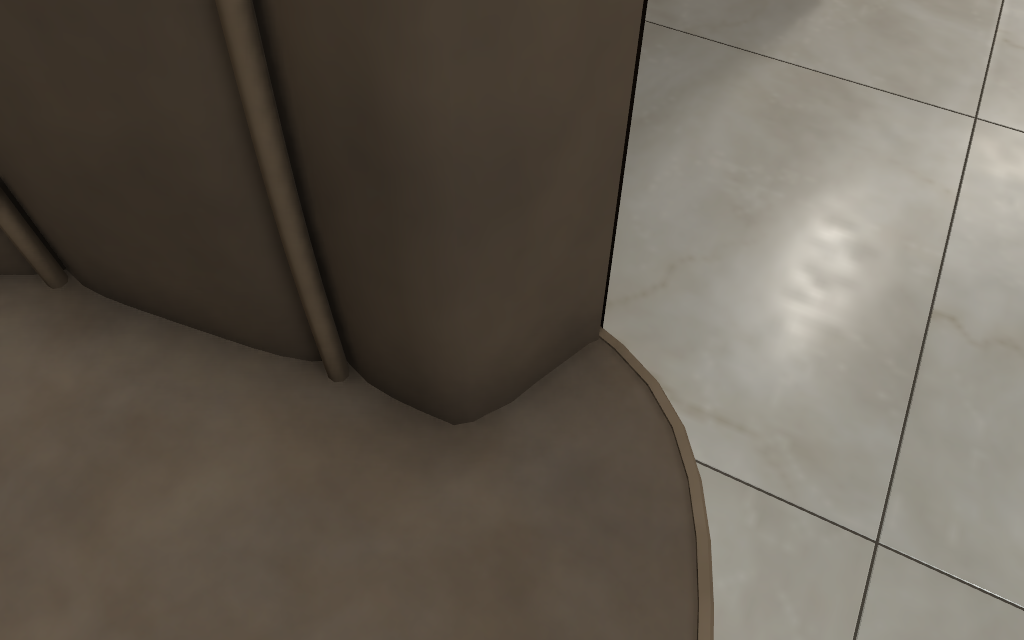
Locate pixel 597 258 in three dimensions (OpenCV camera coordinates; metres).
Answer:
(0.034, -0.025, 0.287)

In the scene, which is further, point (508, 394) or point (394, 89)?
point (508, 394)

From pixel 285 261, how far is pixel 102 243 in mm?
90

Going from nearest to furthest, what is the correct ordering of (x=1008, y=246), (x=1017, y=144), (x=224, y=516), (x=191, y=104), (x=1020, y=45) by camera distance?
(x=191, y=104) < (x=224, y=516) < (x=1008, y=246) < (x=1017, y=144) < (x=1020, y=45)

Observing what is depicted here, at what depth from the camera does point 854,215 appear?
0.978 meters

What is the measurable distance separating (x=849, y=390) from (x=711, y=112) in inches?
19.16

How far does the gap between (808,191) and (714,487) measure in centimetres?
47.5

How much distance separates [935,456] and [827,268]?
10.44 inches

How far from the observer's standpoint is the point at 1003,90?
1.123 metres

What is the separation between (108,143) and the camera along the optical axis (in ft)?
0.809

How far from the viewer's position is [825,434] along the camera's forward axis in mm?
798

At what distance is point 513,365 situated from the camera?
288mm

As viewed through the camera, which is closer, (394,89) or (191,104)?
(394,89)

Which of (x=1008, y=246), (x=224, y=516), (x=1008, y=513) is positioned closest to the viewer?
(x=224, y=516)

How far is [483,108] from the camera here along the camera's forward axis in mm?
198

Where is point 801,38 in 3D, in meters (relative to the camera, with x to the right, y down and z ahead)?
(0.484, -0.470, 1.197)

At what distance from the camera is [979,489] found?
2.501 feet

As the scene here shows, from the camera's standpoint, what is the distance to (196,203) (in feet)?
0.833

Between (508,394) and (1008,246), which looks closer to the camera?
(508,394)

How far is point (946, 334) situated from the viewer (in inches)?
34.30

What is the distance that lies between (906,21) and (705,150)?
1.645 feet

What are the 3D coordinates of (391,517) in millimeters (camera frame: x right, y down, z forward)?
(-46, 76, 275)

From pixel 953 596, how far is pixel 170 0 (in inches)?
31.99
